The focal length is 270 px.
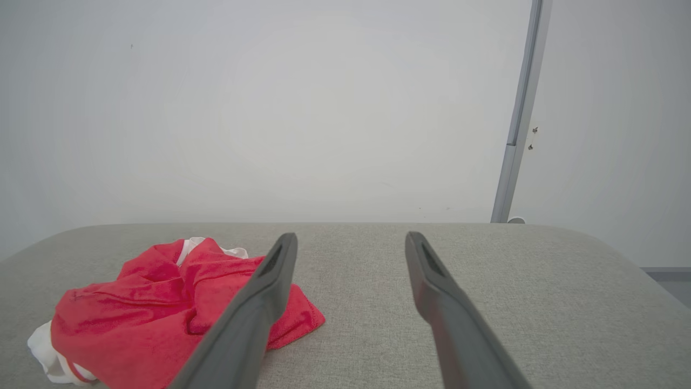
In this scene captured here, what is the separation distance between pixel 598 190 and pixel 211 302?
2.901 feet

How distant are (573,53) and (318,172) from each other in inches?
23.90

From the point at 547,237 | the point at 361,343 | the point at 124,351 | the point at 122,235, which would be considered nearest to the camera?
the point at 124,351

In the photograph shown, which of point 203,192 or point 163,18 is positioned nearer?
point 163,18

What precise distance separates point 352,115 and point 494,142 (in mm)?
312

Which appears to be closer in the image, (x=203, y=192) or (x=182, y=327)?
(x=182, y=327)

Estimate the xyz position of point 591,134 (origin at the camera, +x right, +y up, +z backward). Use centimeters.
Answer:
(58.1, 14.1, -61.6)

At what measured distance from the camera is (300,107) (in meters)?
0.575

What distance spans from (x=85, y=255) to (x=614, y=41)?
1.111 m

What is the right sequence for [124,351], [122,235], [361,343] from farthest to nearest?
[122,235] > [361,343] > [124,351]

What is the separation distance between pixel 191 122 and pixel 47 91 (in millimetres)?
359

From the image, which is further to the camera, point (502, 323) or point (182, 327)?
point (502, 323)

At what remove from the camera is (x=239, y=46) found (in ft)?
1.761

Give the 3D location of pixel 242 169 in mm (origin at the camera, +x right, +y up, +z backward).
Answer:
(-242, 57, -633)

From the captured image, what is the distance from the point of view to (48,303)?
1.116ft

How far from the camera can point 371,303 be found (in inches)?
11.92

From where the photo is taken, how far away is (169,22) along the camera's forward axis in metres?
0.526

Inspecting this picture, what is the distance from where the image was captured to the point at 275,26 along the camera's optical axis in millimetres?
522

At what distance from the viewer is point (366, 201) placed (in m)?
0.645

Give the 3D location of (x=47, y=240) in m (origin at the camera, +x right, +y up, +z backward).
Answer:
(-0.613, -0.096, -0.527)

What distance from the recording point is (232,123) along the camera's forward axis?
0.595m

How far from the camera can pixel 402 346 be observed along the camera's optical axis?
0.836 feet

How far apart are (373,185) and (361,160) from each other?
0.064m
